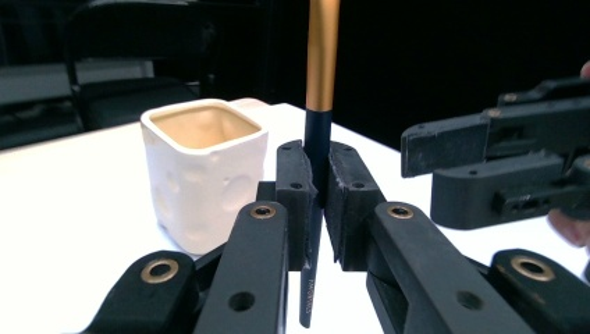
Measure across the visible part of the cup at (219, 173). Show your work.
Actual size ~ 9.4 cm
Opposite edges: (151, 184), (262, 167)
Apparent size = sqrt((262 - 151)**2 + (184 - 167)**2) = 112 px
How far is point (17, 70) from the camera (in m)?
1.252
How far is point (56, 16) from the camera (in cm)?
142.7
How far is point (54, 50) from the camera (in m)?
1.480
